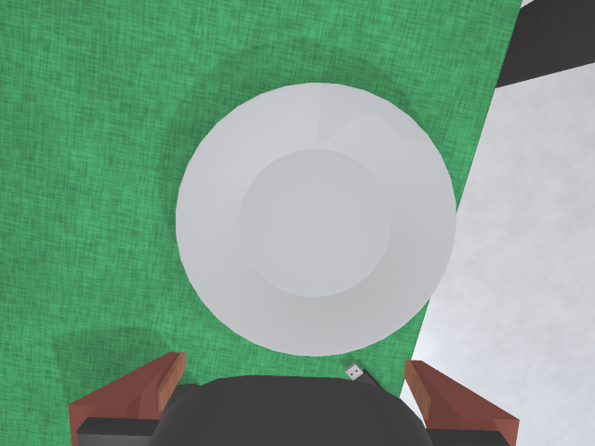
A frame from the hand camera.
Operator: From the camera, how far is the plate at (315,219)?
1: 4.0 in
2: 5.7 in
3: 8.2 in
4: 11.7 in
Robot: 4
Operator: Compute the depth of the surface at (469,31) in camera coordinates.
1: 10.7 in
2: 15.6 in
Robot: 1
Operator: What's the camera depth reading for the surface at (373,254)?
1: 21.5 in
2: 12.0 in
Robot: 2
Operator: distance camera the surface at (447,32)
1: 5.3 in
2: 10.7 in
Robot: 2
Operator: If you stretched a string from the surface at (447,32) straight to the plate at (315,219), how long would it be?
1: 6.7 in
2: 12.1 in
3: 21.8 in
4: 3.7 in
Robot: 1
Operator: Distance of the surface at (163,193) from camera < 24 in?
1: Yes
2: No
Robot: 1
